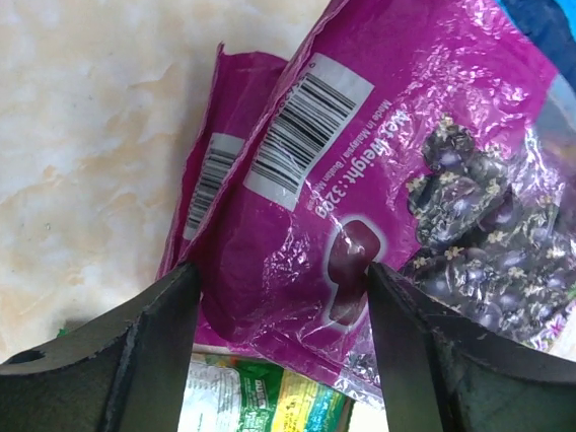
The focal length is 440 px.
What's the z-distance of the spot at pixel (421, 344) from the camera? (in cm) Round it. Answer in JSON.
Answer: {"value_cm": 9}
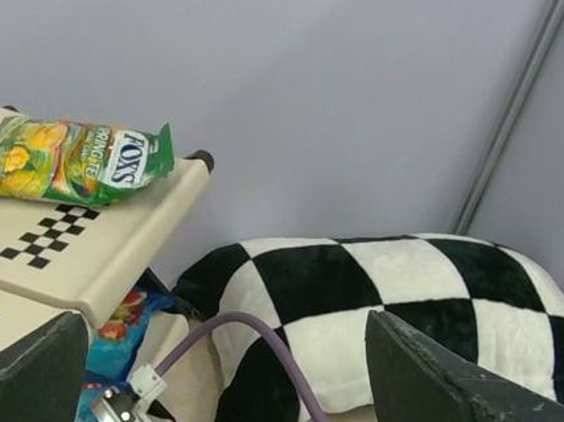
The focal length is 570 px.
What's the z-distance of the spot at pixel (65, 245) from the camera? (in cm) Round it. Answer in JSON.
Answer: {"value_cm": 42}
